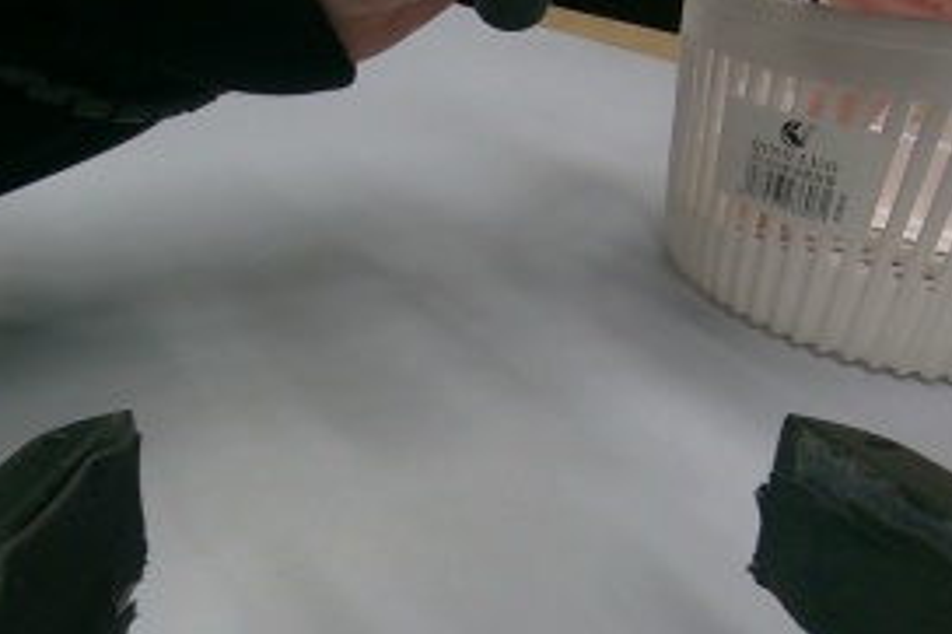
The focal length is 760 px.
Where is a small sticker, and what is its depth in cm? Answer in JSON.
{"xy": [803, 162], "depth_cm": 21.0}
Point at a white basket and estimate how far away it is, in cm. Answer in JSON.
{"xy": [890, 162], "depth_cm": 19.1}
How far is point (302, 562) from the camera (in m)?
0.202
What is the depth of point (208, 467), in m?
0.234
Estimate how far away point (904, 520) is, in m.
0.077
